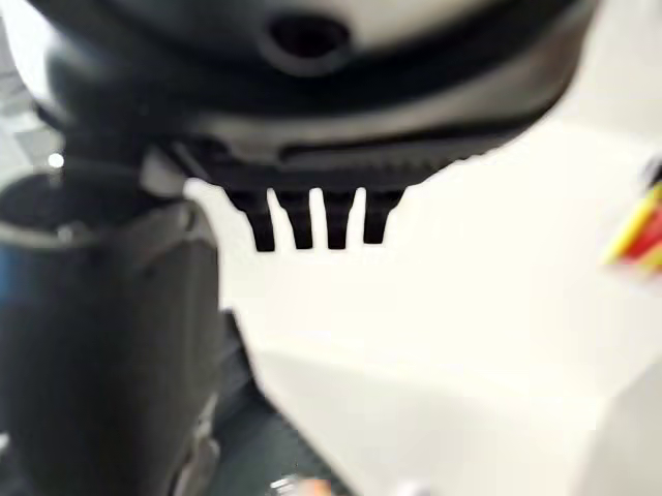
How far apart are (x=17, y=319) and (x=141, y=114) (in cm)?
4.1

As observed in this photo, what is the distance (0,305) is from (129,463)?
0.041 meters

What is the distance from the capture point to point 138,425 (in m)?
0.068

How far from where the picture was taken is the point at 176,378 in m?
0.079

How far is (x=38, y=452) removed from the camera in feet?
0.172

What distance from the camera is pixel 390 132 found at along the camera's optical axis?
2.38 inches

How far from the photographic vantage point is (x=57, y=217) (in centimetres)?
5.7

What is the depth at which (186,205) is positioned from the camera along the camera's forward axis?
0.232ft

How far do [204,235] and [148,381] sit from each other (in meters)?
0.035

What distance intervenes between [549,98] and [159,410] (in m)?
0.110

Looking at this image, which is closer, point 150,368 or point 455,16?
point 455,16

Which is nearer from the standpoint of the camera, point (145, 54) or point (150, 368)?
point (145, 54)

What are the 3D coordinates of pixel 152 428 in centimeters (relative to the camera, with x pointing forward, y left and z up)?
(7.4, 4.2, -4.0)

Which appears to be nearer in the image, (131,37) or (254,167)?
(131,37)

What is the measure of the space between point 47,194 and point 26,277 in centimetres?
1.7

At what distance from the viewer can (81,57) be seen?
0.048 m

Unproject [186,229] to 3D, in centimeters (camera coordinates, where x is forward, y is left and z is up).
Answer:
(7.1, 3.3, 0.7)

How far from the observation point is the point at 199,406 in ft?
0.296

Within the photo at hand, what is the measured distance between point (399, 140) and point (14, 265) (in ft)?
0.232

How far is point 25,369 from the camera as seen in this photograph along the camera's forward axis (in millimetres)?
54

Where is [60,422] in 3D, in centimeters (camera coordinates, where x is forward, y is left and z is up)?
(5.4, 4.7, -2.9)
